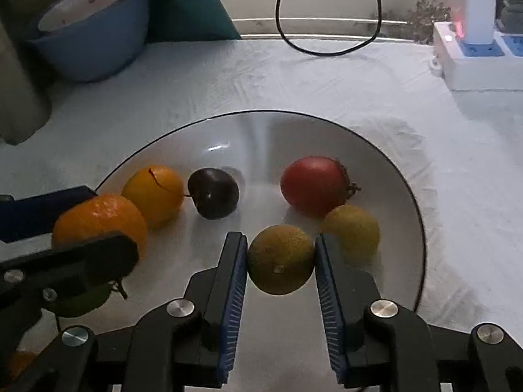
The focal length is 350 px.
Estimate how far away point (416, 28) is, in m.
1.406
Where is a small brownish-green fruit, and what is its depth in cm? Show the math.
Location: (282, 259)
Edge pixels: (280, 224), (280, 295)
Apparent size = 295 − 224 = 71 px
Real size ≈ 2.5 cm
Distance = focal length × real size ÷ apparent size = 350 × 2.5 ÷ 71 = 12.3 cm
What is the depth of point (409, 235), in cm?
13.5
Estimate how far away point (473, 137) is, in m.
0.200
